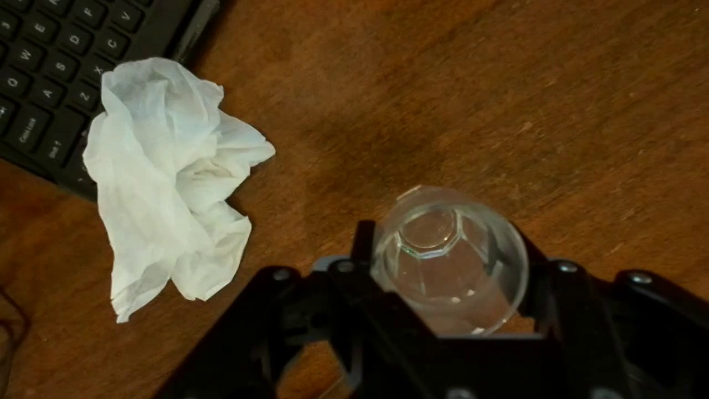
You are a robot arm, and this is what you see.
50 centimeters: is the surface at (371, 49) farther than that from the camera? No
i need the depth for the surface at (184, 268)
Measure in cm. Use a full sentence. Relative to the camera, the surface at (184, 268) sits at a depth of 26.8 centimeters.
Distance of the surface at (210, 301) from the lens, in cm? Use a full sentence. From the viewpoint of this photo, the surface at (210, 301) is 30.8 centimeters away.
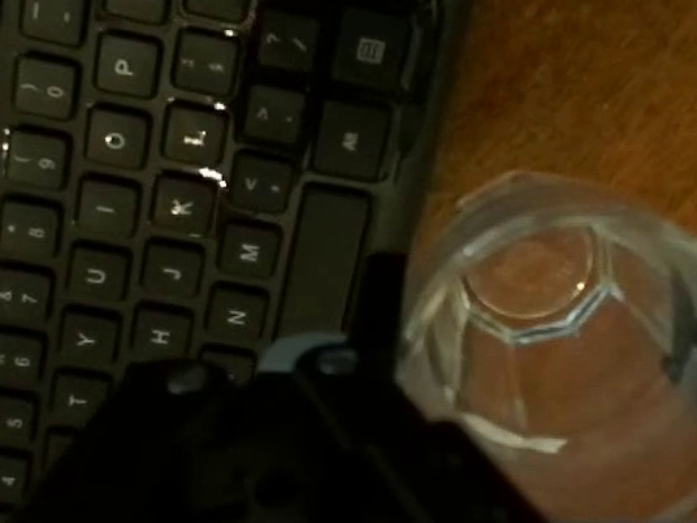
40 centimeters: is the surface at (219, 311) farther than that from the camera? No
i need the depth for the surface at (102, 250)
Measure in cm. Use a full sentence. Relative to the camera, the surface at (102, 250) sits at a depth of 25.3 centimeters.
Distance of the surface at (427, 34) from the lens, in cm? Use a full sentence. From the viewpoint of this photo, the surface at (427, 34) is 23.1 centimeters away.
